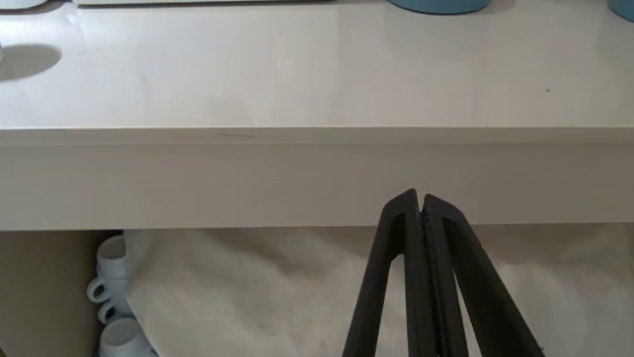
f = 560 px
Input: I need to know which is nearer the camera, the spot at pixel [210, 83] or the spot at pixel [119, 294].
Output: The spot at pixel [210, 83] is closest.
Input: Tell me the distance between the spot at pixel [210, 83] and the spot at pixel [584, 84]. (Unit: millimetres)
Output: Best guess: 314 mm.
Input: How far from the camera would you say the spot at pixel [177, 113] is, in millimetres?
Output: 443 mm.
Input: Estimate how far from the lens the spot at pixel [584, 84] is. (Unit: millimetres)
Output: About 460 mm.
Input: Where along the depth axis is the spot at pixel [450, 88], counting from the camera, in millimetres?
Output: About 461 mm from the camera.
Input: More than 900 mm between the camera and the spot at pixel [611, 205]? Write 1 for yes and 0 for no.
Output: 0
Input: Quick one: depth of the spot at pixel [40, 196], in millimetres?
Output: It's 475 mm away.
